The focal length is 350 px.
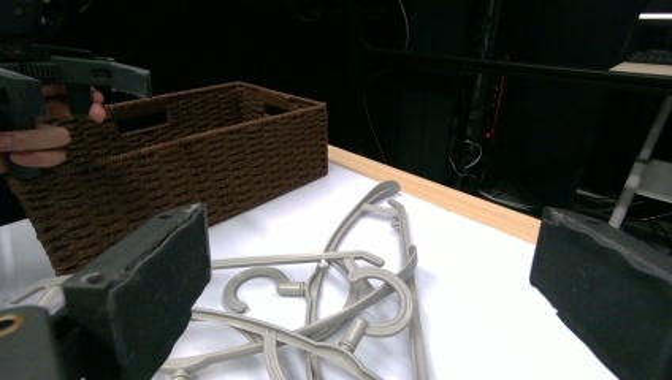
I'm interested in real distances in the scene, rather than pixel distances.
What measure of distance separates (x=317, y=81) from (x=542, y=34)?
0.860 metres

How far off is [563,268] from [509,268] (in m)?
0.303

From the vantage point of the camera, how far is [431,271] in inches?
13.98

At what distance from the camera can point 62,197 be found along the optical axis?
1.062ft

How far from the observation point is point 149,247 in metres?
0.068

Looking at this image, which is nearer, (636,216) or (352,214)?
(352,214)

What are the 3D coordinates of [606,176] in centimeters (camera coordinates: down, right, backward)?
(-5.9, 112.8, -141.6)

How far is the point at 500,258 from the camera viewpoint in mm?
365

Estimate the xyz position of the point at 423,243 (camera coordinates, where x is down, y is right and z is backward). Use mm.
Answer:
(60, 102, -394)

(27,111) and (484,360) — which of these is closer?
(27,111)

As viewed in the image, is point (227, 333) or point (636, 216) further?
point (636, 216)

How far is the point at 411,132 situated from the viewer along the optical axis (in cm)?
162.3

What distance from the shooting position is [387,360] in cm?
27.1

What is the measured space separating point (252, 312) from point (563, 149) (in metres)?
1.449

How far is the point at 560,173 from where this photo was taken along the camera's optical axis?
4.578ft

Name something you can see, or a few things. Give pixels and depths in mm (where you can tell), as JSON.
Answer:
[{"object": "basket", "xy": [205, 159], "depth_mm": 405}, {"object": "hangers", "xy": [349, 277]}]

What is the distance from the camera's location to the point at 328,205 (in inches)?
19.00

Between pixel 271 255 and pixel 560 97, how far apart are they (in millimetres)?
1368
